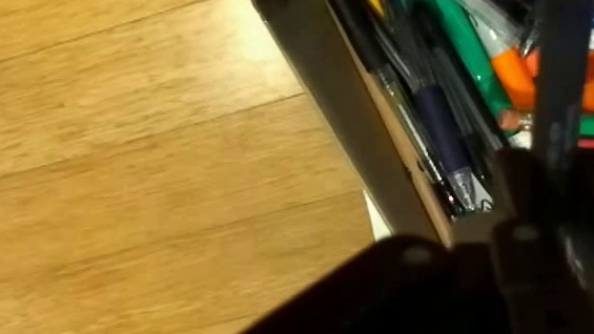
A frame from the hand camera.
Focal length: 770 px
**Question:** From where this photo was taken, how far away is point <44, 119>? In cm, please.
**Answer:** 98.7 cm

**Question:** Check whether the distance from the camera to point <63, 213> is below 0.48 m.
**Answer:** no

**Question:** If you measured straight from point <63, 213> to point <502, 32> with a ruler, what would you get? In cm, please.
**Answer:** 81.8 cm

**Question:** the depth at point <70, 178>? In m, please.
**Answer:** 1.014 m

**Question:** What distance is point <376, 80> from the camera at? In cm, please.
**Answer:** 34.2 cm

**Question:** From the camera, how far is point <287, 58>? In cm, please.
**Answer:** 30.1 cm

